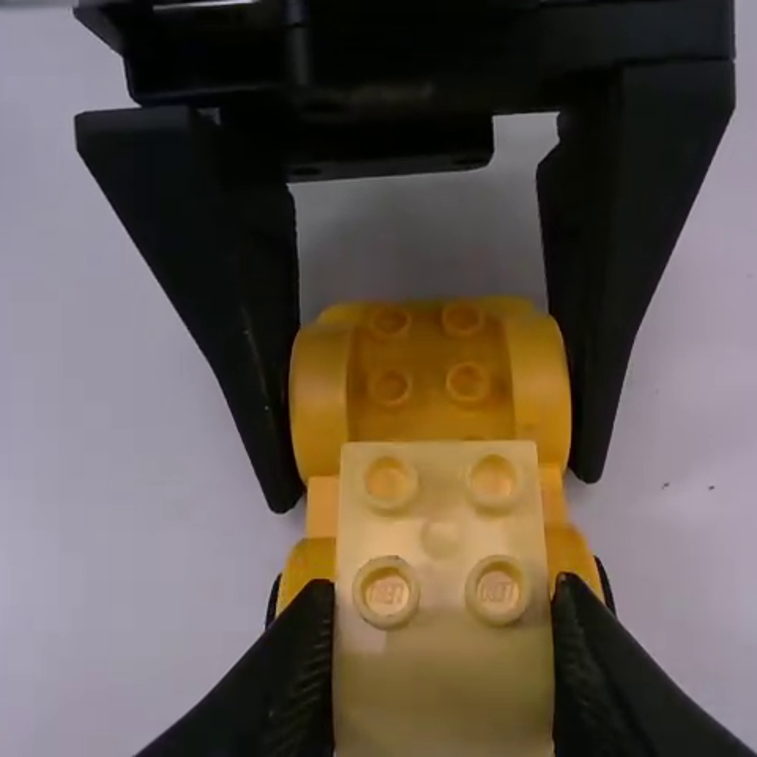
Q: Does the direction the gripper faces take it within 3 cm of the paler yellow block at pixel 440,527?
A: Yes
